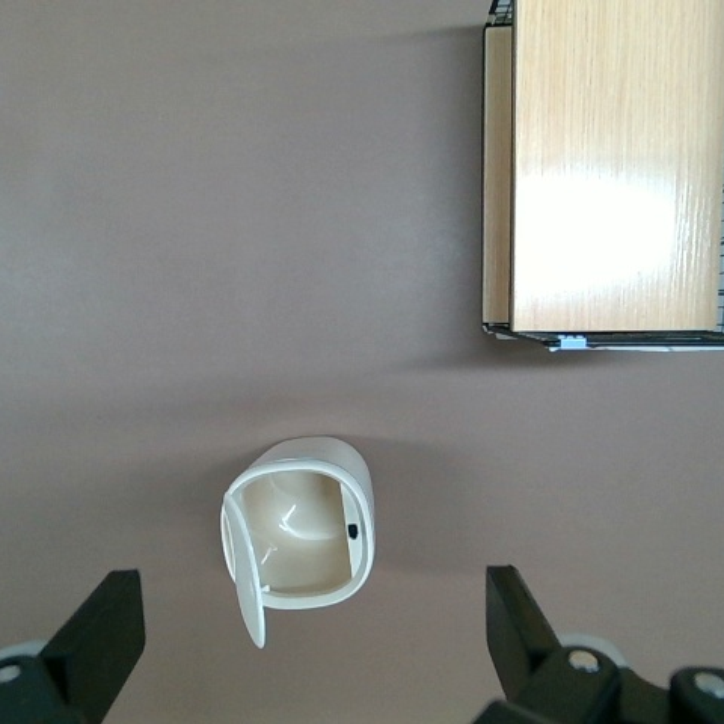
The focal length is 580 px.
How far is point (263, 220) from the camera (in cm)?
61.8
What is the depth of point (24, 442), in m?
0.660
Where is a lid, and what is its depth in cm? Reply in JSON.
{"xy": [251, 569], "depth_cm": 41.9}
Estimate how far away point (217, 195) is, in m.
0.619
